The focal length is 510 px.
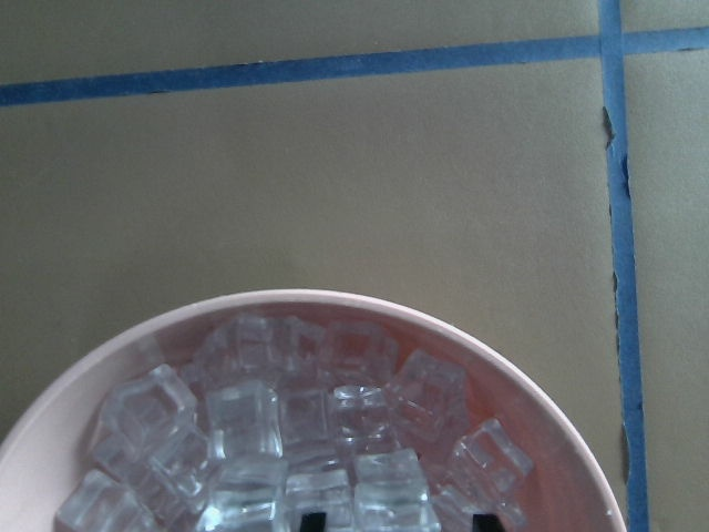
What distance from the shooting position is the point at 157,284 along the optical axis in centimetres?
24.6

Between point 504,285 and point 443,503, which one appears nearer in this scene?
point 443,503

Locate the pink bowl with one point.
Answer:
[493, 385]

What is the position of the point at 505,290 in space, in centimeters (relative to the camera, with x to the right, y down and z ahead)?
(7.2, 1.3, 24.5)

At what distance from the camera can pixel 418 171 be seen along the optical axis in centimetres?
24.3

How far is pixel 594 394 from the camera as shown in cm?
24.7

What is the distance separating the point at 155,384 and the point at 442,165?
156 millimetres

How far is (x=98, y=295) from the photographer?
0.808ft

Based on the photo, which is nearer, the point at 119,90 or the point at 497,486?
the point at 497,486

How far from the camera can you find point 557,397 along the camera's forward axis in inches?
9.73

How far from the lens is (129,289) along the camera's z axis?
0.25 m

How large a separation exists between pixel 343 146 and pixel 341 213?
3.1 centimetres

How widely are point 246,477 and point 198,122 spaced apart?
159 millimetres

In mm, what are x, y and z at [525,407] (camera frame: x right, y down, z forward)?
(54, 45, 162)

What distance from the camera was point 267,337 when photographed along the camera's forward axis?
0.603ft

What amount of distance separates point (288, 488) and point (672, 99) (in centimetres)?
24.2

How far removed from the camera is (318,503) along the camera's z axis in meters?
0.18

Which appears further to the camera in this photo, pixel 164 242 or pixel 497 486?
pixel 164 242
